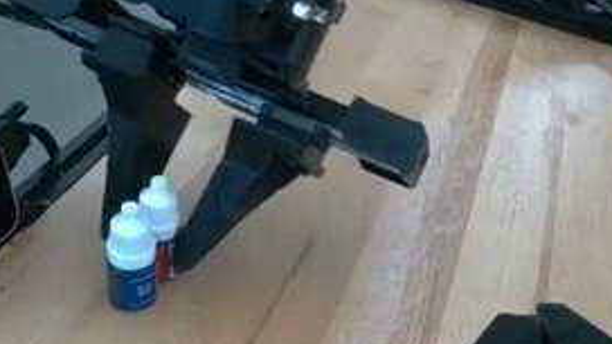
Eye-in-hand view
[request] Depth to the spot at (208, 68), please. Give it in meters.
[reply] The range from the camera to the spot at (208, 68) is 0.298 m.
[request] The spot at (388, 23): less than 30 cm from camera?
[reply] no
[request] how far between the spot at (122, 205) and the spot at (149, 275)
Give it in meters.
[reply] Straight-line distance, the spot at (122, 205) to the spot at (149, 275): 0.034 m.
